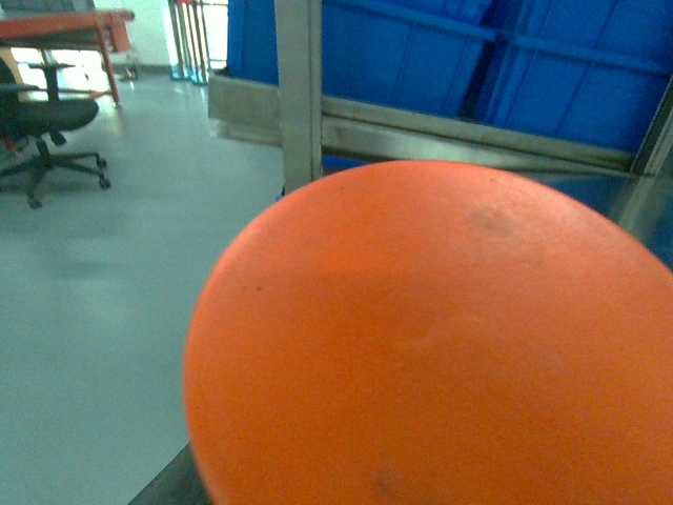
Between pixel (573, 16) and the orange dome @ (442, 337), the nearer to the camera turns out to be the orange dome @ (442, 337).
Out of pixel (608, 345) and pixel (623, 110), the one further from the camera is pixel (623, 110).
The distance between the lens and pixel (411, 35) is 74 centimeters.
Relative to the camera, pixel (276, 71) sits at a depth of 77 centimeters.
The depth of pixel (565, 327) is 7 centimeters.
Seen from the camera, pixel (441, 461) lies at a depth of 6 centimeters.
